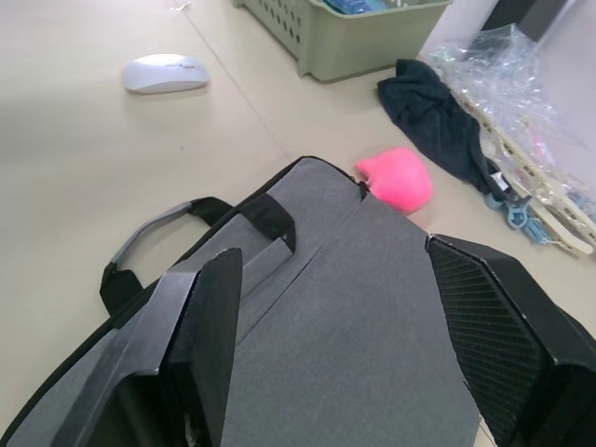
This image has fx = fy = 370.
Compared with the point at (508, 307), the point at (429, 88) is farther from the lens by 49.3 cm.
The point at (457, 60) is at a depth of 65.7 cm.
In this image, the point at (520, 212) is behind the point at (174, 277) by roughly 42.2 cm.
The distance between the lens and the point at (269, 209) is 34.7 cm.
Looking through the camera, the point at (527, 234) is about 50.1 cm away.
